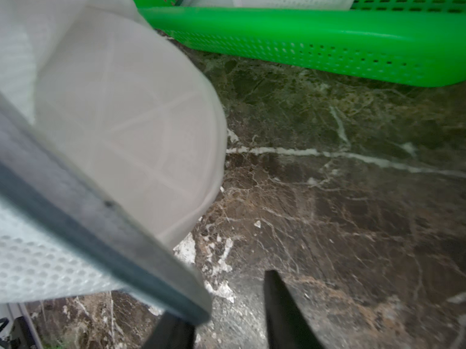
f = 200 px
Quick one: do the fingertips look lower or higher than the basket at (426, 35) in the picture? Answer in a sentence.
The fingertips are lower in the picture.

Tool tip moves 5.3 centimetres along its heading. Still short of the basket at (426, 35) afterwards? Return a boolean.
False

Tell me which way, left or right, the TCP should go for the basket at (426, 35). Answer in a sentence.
Compared with the jaws, the basket at (426, 35) is off to the right.

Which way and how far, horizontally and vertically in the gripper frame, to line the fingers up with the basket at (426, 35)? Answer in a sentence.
To center the basket at (426, 35) on the tool axis, the gripper moves 7.6 centimetres to the right and 9.5 centimetres up.

